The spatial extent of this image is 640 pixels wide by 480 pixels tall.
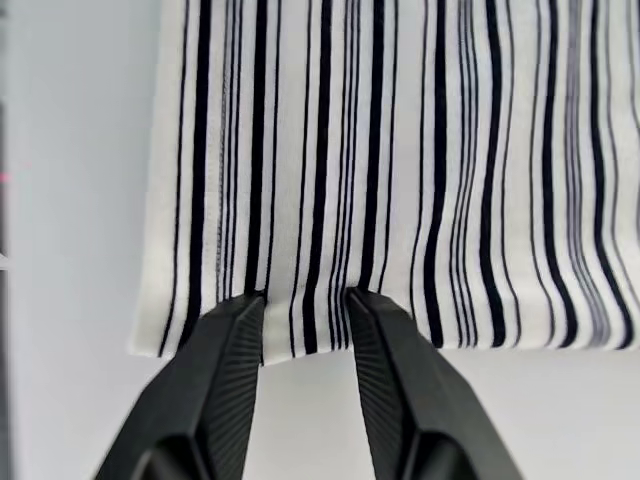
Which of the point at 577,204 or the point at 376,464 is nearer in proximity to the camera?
the point at 376,464

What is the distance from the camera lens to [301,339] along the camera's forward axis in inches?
3.89

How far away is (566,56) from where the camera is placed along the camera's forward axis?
99 mm

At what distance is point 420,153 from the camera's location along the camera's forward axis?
100 mm

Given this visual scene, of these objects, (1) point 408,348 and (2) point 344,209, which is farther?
(2) point 344,209

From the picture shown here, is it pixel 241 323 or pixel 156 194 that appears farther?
pixel 156 194

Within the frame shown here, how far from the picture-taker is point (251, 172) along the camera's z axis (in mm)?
97

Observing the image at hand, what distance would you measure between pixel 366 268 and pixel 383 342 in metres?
0.039

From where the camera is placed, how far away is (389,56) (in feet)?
0.317

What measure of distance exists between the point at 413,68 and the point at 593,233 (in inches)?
3.18

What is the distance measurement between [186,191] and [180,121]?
0.072 feet

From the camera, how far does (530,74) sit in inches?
3.89

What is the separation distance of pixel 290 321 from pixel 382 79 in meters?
0.083

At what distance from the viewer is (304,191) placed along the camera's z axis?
9.8cm

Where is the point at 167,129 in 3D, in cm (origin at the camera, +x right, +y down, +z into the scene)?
(-4.7, -4.2, 9.6)

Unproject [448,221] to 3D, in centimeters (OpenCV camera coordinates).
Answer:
(4.3, -1.4, 10.0)

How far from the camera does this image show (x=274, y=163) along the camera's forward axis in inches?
3.82

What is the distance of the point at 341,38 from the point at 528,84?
63 mm

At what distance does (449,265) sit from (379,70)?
0.219 feet

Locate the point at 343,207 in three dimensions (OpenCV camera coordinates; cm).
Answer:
(0.9, -1.8, 9.9)

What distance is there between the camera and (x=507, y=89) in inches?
3.88
